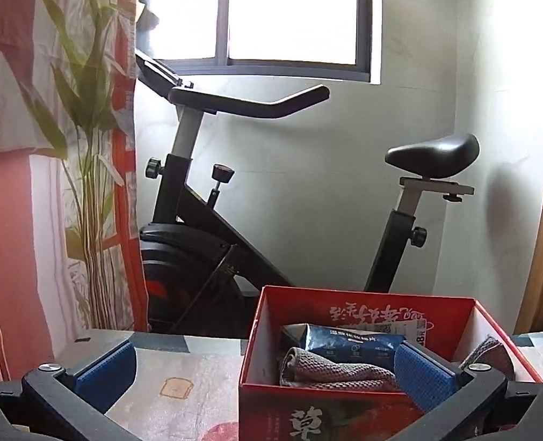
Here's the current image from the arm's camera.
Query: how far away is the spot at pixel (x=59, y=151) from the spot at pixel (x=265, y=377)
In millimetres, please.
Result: 430
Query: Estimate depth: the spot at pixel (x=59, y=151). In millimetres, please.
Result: 531
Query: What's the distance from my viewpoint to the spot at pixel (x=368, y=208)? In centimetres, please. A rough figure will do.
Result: 127
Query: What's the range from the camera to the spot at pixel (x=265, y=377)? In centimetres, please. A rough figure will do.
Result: 42
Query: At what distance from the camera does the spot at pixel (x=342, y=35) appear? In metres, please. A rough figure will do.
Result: 1.30
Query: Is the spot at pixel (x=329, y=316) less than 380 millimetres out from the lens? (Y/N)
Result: N
